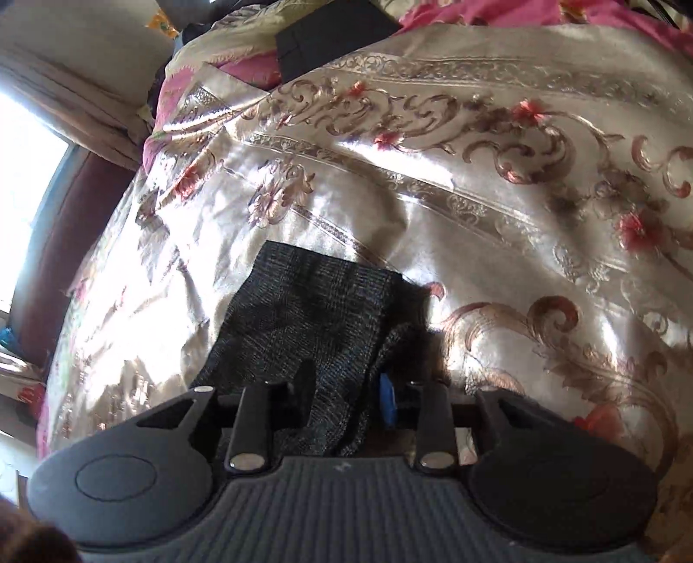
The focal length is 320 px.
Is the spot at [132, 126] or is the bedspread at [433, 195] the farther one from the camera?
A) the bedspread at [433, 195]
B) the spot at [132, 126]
B
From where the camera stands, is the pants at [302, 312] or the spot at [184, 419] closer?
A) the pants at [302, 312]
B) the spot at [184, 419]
B
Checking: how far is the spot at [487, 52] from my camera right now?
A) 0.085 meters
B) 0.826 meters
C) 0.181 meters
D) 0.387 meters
C
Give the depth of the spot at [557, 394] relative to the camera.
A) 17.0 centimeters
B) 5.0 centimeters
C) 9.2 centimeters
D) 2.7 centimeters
C
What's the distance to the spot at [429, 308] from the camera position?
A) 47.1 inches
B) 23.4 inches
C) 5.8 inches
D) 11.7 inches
C
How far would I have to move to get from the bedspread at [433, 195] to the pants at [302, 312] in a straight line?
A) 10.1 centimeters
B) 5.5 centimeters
A
